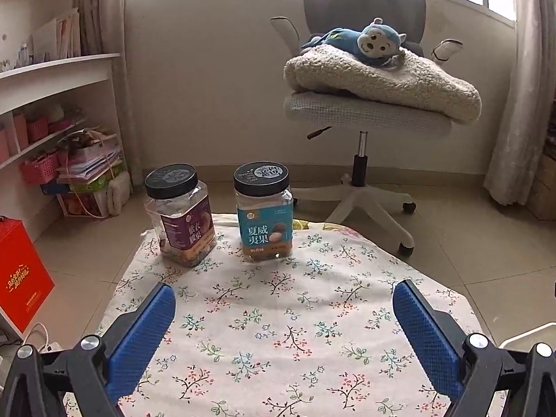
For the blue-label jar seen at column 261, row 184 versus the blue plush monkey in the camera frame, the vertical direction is down.
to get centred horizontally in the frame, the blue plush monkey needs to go left.
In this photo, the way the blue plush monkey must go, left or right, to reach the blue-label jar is left.
